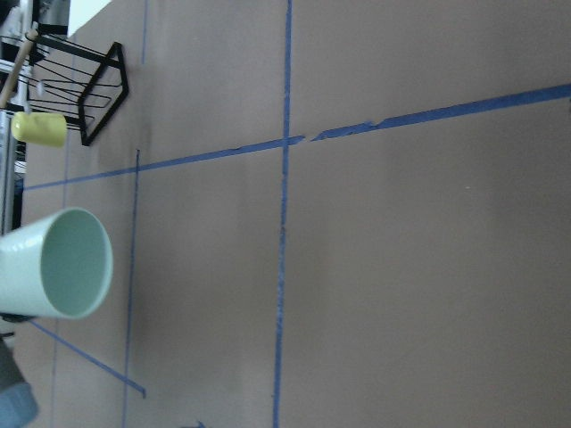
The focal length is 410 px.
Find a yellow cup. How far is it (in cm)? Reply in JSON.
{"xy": [38, 128], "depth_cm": 83.9}
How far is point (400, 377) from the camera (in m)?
0.392
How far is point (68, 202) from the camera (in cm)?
105.8
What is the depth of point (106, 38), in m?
0.942
